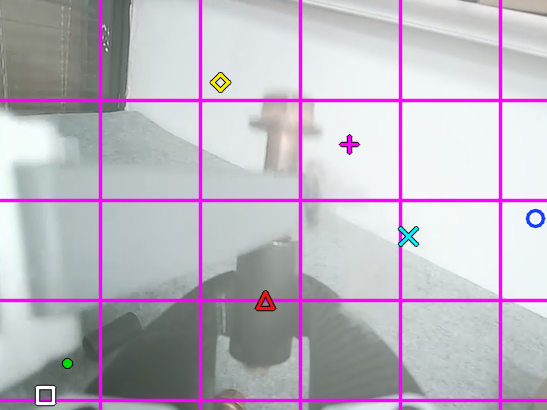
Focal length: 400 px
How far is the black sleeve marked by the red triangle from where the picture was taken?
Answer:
Roughly 10.7cm.
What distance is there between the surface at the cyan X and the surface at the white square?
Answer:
Roughly 38.5cm.
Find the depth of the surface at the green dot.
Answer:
Roughly 24.8cm.
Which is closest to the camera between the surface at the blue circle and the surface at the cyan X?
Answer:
The surface at the blue circle.
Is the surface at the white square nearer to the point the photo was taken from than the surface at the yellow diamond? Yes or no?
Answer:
Yes.
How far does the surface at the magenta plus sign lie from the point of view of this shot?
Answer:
Roughly 49.2cm.
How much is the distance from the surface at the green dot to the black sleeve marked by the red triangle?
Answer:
Roughly 20.1cm.
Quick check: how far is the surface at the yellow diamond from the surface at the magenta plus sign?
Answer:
Roughly 22.3cm.
